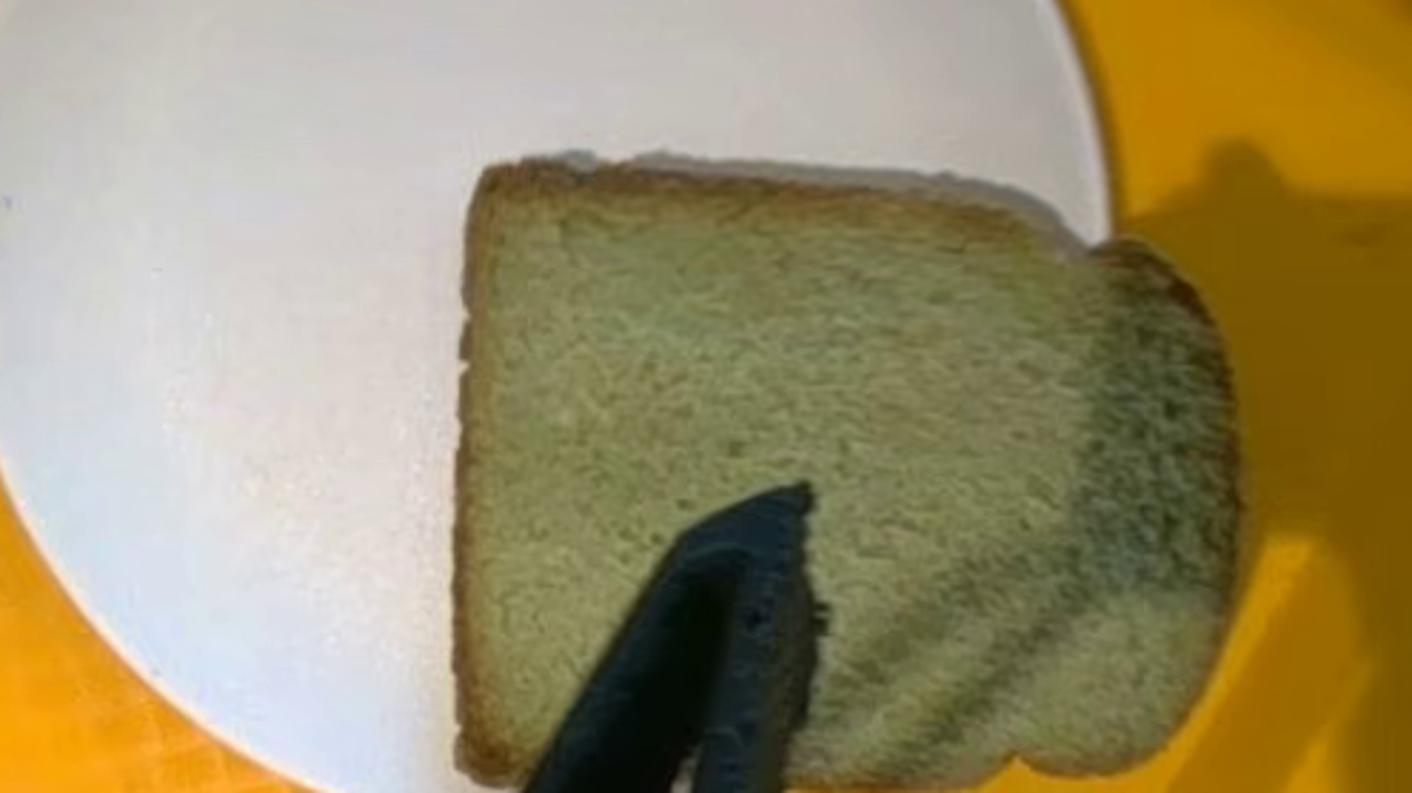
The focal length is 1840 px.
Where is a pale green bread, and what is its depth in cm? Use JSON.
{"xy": [751, 332], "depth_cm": 30.4}
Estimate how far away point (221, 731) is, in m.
0.328
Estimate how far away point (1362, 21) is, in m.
0.325
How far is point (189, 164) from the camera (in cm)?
32.1
